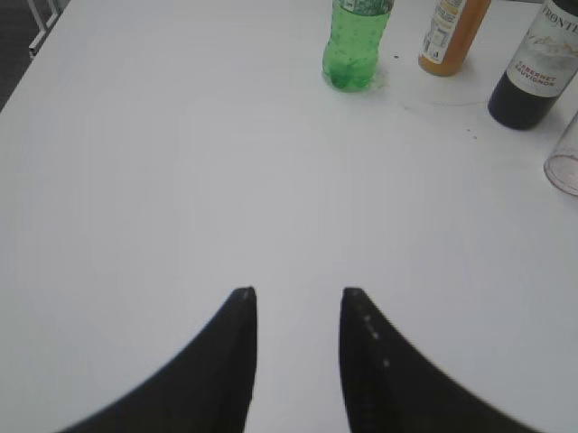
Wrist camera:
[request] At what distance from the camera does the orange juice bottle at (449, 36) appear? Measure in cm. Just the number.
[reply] 46
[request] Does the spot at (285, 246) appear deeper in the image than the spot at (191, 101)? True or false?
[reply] false
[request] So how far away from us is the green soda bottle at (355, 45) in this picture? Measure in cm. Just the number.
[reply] 43
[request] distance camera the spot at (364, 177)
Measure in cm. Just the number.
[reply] 40
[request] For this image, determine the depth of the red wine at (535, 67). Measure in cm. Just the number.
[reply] 39
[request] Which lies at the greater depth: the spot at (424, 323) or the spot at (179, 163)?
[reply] spot at (179, 163)
